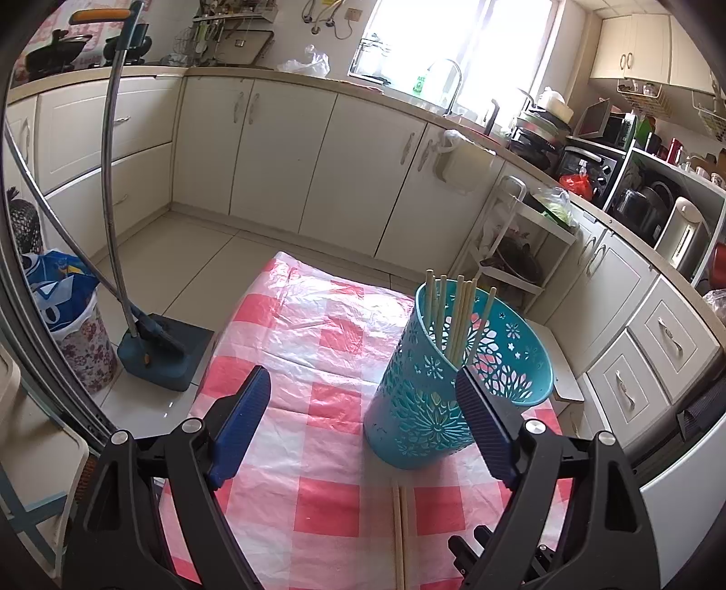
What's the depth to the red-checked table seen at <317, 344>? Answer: about 33.9 centimetres
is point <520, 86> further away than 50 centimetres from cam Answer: yes
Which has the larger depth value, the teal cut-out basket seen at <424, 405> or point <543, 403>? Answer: point <543, 403>
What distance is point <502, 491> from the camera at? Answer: about 23.6 centimetres
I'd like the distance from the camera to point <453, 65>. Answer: about 107.2 centimetres
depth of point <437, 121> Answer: about 92.2 centimetres
